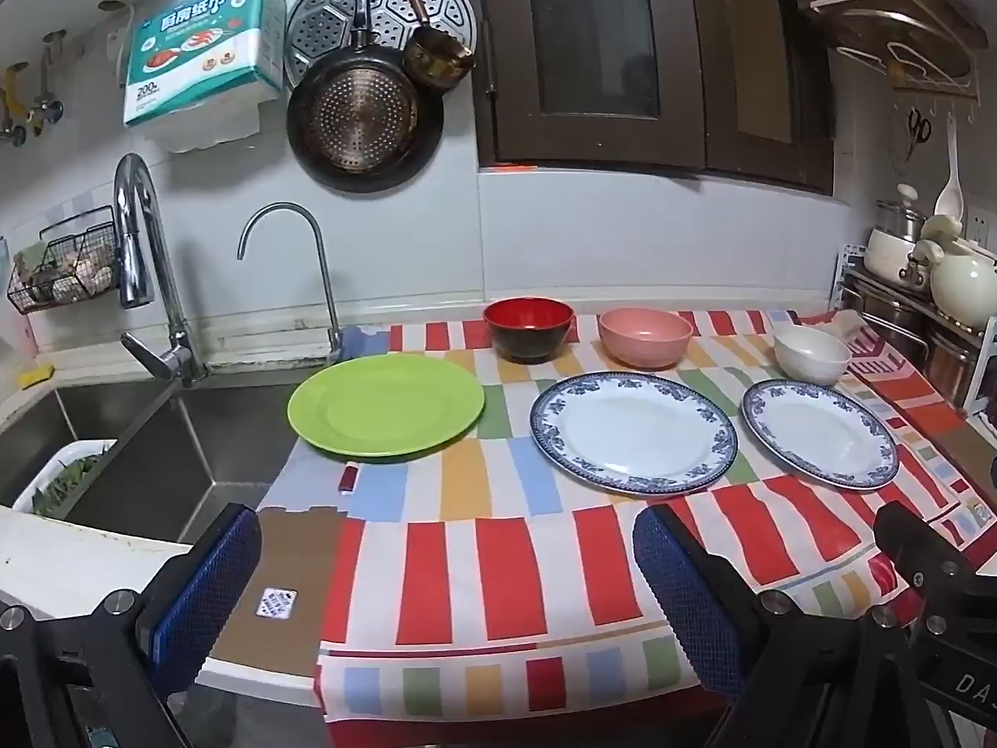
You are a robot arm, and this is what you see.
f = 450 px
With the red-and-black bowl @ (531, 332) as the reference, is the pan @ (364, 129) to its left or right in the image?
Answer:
Left.
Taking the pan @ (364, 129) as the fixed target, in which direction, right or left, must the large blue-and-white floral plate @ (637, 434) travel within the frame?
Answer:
Left.
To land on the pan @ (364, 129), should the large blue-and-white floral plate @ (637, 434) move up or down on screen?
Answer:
Up.
